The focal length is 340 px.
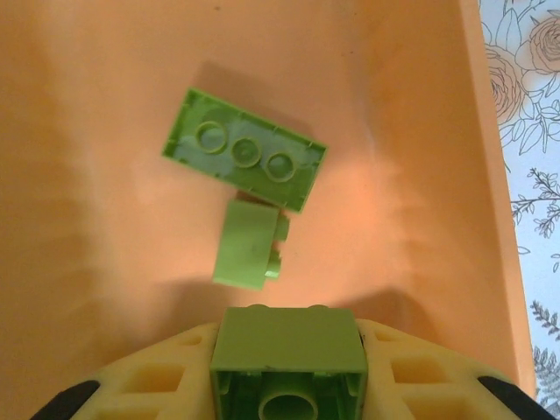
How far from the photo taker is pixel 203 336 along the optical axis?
81mm

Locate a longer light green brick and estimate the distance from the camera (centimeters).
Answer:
[244,162], 14.6 centimeters

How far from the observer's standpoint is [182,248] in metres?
0.156

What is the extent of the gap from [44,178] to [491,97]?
0.524ft

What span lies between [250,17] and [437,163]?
104 millimetres

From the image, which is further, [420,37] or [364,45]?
[364,45]

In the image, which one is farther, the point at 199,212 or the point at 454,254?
the point at 199,212

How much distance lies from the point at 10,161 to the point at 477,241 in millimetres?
162

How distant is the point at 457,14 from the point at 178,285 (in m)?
0.147

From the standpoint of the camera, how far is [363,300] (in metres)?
0.161

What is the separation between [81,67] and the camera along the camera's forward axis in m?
0.148

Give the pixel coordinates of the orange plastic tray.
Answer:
(104, 175)

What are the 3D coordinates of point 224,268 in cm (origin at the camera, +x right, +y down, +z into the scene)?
(-2.0, 2.2, 12.7)

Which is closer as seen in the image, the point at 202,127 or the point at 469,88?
the point at 469,88

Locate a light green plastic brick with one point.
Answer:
(288,346)

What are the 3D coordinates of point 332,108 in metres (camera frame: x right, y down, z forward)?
(0.024, -0.046, 0.157)

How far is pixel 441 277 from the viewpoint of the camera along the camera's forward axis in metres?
0.134

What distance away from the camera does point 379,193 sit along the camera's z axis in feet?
0.517

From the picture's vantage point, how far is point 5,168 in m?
0.119

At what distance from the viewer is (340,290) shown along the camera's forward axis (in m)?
0.161
